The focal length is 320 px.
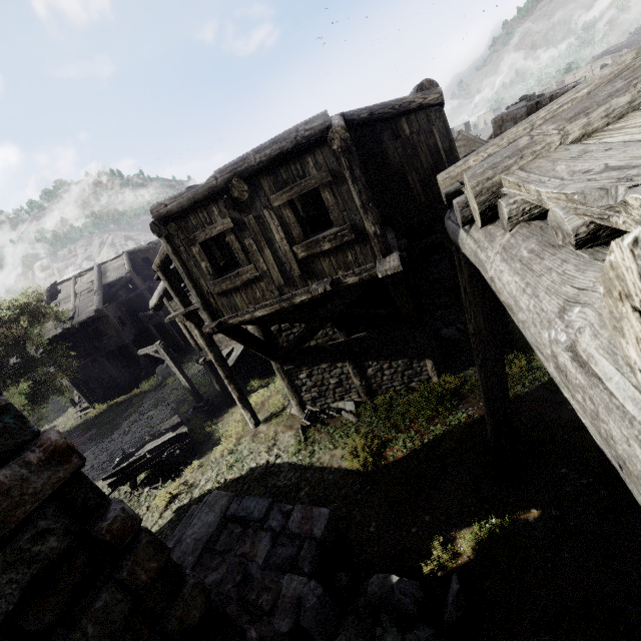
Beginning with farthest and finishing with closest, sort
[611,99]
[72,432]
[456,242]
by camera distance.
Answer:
[72,432] → [456,242] → [611,99]

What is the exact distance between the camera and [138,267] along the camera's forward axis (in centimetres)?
2803

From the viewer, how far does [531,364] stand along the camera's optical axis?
9297 millimetres

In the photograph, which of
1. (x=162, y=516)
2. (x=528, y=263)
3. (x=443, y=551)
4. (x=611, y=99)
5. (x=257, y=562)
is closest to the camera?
(x=528, y=263)

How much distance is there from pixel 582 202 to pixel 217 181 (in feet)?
22.2

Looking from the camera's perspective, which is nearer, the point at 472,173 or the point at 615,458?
the point at 615,458

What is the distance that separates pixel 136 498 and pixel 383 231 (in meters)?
12.8

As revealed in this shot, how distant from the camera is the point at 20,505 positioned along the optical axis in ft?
7.55

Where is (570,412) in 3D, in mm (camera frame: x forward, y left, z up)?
(7141, -5567, -2042)

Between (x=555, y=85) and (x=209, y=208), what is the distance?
74.6 m

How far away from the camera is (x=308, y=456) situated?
9.81 meters

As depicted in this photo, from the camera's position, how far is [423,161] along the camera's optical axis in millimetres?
8039

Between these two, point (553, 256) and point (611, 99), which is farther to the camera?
point (611, 99)

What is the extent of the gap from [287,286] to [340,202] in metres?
2.22

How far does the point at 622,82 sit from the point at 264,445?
38.7 ft

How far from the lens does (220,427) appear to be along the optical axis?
557 inches

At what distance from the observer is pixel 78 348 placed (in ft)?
79.5

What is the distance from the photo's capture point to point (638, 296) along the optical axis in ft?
2.07

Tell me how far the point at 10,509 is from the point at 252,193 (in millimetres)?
6085

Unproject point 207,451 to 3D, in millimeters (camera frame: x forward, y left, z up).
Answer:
(12820, 4507, -5228)

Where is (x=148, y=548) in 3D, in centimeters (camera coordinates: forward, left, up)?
(296, 159, -211)

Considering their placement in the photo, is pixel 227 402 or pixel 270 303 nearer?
pixel 270 303

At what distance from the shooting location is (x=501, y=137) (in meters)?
4.07
